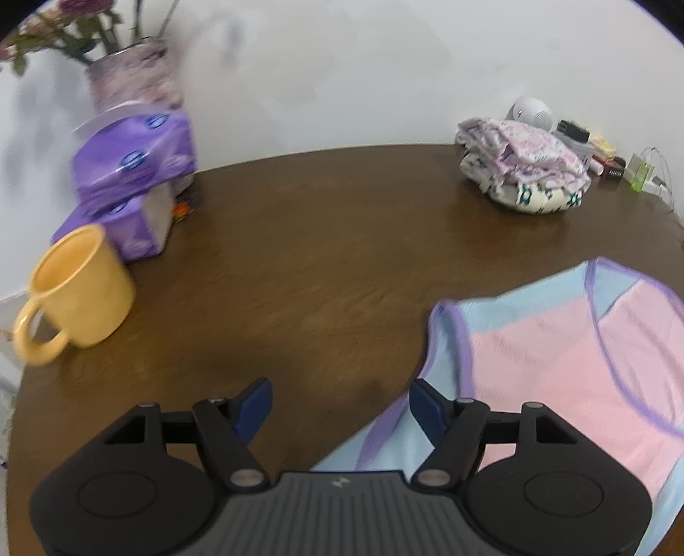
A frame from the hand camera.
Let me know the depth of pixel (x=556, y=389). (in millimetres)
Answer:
204
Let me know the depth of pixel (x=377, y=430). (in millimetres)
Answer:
192
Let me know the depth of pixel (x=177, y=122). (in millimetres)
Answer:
249
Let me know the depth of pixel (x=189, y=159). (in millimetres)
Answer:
279
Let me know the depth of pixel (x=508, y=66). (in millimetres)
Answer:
416
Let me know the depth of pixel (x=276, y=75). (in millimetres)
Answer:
385
